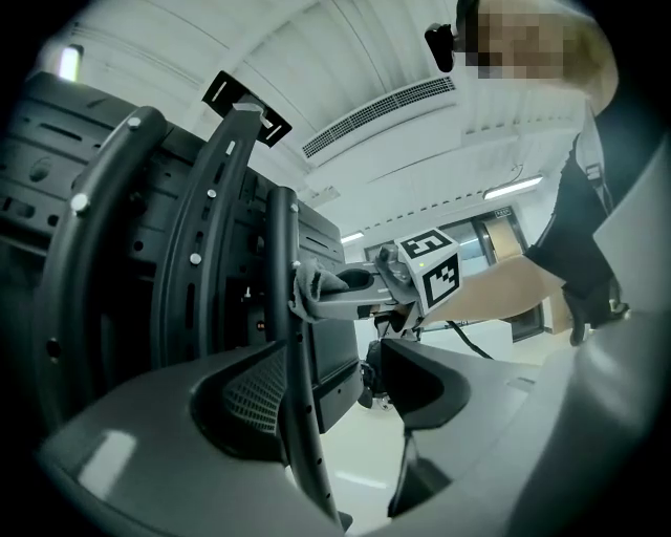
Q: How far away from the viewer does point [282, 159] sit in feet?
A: 5.0 ft
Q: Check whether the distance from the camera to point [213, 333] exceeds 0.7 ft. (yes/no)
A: No
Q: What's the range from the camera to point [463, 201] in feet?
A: 8.4 ft
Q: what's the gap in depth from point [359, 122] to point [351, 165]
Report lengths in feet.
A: 1.4 ft
